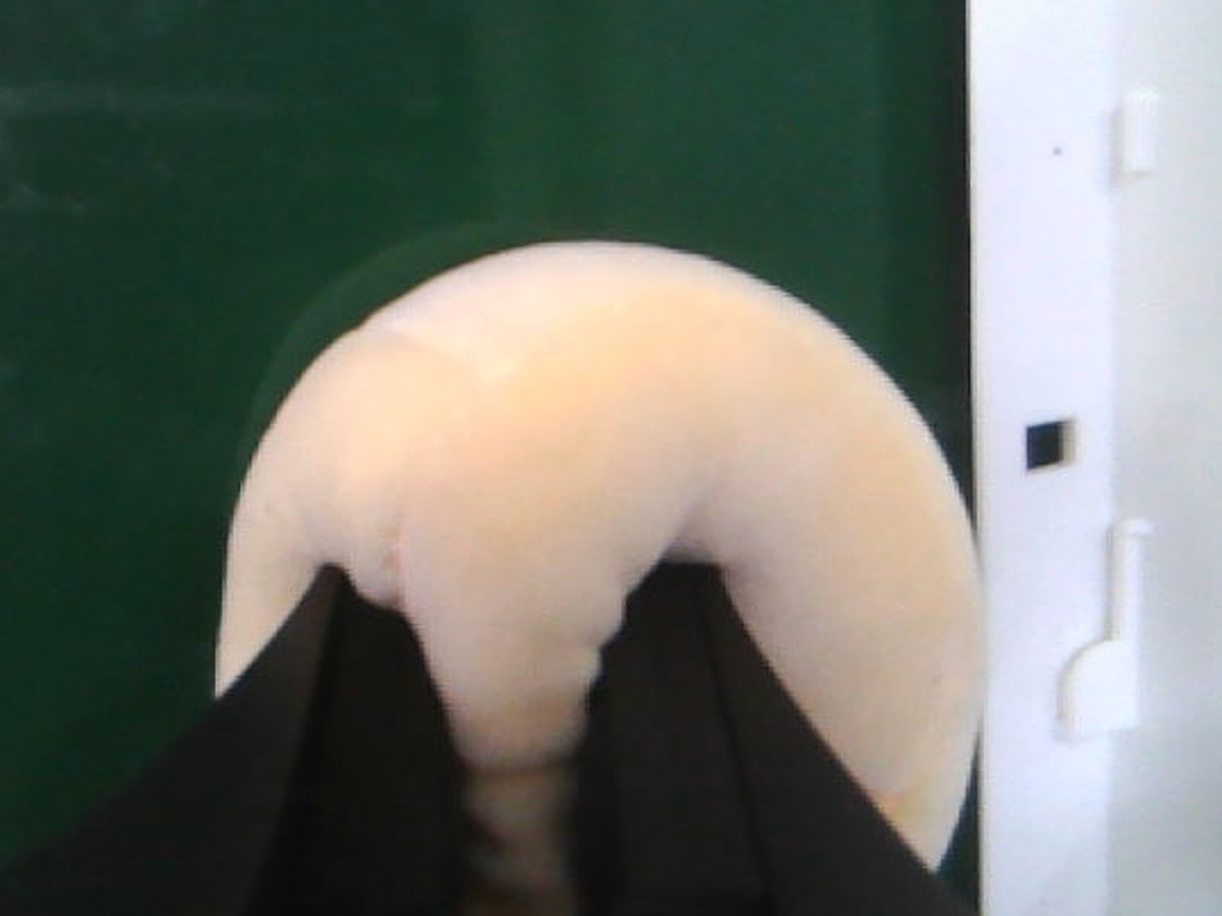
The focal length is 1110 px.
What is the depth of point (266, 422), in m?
0.128
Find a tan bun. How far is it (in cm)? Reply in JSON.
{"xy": [570, 416], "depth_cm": 9.9}
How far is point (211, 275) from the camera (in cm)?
12.3
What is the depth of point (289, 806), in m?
0.072
